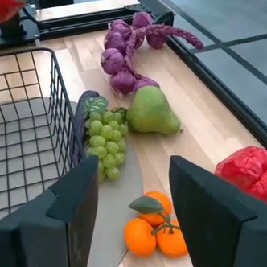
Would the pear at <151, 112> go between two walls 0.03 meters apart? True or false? false
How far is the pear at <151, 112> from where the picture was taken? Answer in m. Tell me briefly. The pear at <151, 112> is at a depth of 0.415 meters.
